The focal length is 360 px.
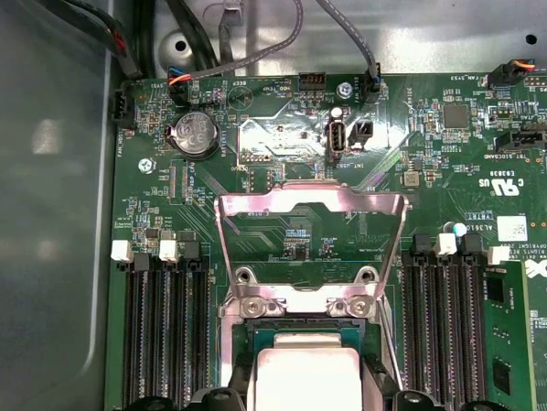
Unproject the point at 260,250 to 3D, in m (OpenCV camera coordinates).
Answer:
(-0.006, 0.020, 0.166)

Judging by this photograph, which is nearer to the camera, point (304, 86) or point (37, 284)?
point (37, 284)

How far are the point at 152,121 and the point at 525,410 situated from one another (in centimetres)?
19.4

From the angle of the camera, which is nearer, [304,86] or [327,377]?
[327,377]

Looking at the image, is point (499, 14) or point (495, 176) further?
point (499, 14)

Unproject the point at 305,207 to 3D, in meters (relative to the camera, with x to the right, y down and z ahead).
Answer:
(0.015, 0.001, 0.167)

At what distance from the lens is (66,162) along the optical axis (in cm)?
14.2

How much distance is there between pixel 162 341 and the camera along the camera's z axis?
0.160 metres

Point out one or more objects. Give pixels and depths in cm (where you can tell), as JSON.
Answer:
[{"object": "green motherboard", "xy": [427, 141], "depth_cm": 16.8}, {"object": "cpu cover", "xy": [312, 198]}]

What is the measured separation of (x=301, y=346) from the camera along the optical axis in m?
0.149

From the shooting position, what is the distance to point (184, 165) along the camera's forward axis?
172 millimetres

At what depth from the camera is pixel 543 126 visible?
0.164m

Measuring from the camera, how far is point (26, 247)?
120 mm

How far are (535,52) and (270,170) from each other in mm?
152

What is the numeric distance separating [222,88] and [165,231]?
7.4 centimetres

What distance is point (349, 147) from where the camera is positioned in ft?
0.557

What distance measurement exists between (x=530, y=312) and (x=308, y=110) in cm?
13.6

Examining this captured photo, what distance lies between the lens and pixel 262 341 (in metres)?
0.152
